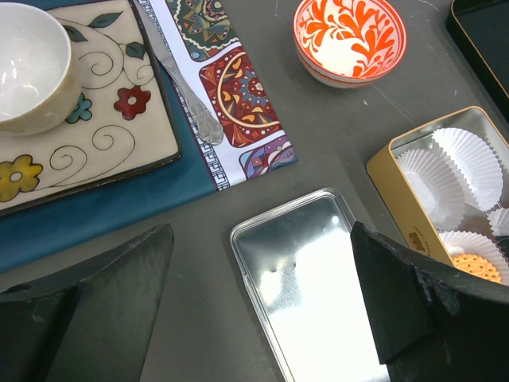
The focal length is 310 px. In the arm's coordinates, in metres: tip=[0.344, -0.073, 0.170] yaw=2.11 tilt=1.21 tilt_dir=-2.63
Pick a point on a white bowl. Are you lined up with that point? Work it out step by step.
White bowl: at (40, 81)
Where the gripper would land, going straight down: (253, 264)
Gap right in the picture: about -0.213 m
Gap up in the picture: about 0.170 m
Picture right, in the arm's axes = (cos(yaw), sin(yaw)) = (cos(2.11), sin(2.11)) = (-0.513, 0.858)
Picture up, in the arm's axes = (-sin(yaw), cos(yaw)) = (-0.858, -0.513)
Move = gap right * picture right + gap up * picture up = -0.213 * (-0.513, 0.858) + 0.170 * (-0.858, -0.513) = (-0.037, -0.270) m
New position = tip + move = (0.344, -0.073) + (-0.037, -0.270) = (0.307, -0.343) m
Distance to move = sqrt((-0.037)^2 + (-0.270)^2) = 0.273 m
Lined up (within 0.02 m)? 0.273 >= 0.02, so no
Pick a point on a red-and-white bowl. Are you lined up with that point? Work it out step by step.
Red-and-white bowl: at (351, 41)
Where the gripper would land, going straight down: (253, 264)
Gap right in the picture: about 0.108 m
Gap up in the picture: about 0.245 m
Picture right, in the arm's axes = (cos(yaw), sin(yaw)) = (cos(2.11), sin(2.11)) = (-0.513, 0.858)
Picture up, in the arm's axes = (-sin(yaw), cos(yaw)) = (-0.858, -0.513)
Move = gap right * picture right + gap up * picture up = 0.108 * (-0.513, 0.858) + 0.245 * (-0.858, -0.513) = (-0.266, -0.033) m
New position = tip + move = (0.344, -0.073) + (-0.266, -0.033) = (0.078, -0.106) m
Distance to move = sqrt((-0.266)^2 + (-0.033)^2) = 0.268 m
Lined up (within 0.02 m)? 0.268 >= 0.02, so no
